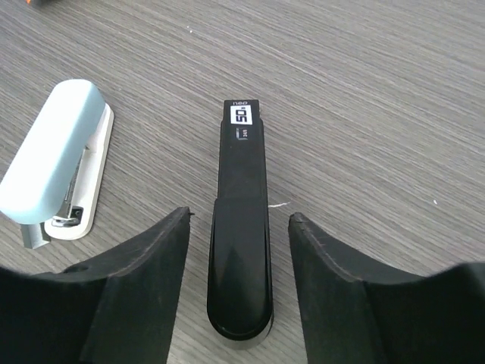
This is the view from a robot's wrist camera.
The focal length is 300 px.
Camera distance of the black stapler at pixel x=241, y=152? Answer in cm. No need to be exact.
17 centimetres
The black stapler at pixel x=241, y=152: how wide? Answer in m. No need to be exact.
0.03 metres
